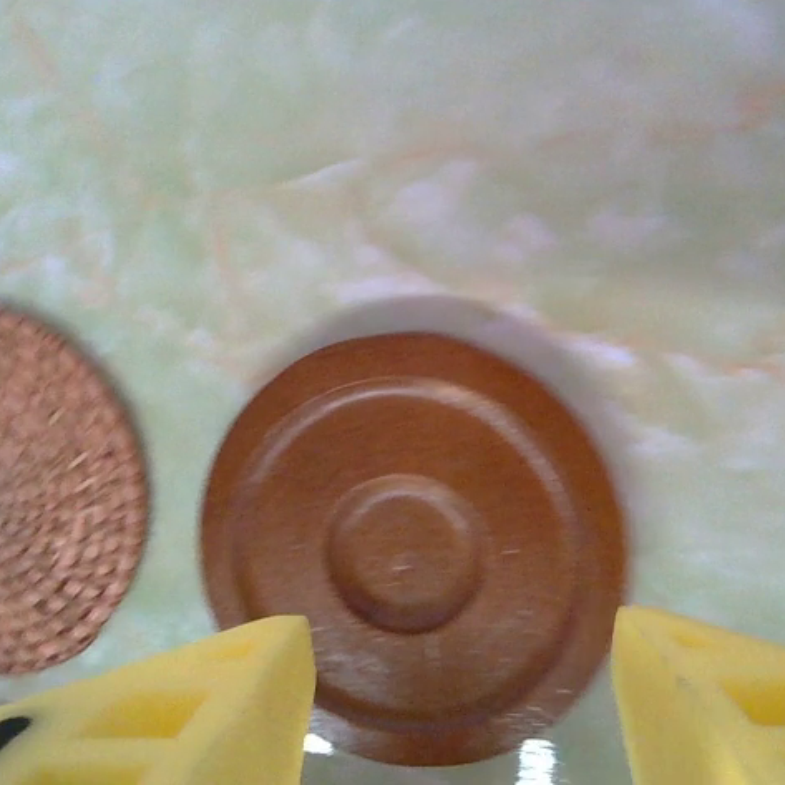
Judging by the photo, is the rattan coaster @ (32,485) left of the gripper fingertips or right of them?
left
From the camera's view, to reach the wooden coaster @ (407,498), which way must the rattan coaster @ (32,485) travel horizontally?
right
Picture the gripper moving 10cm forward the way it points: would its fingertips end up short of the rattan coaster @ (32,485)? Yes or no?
No
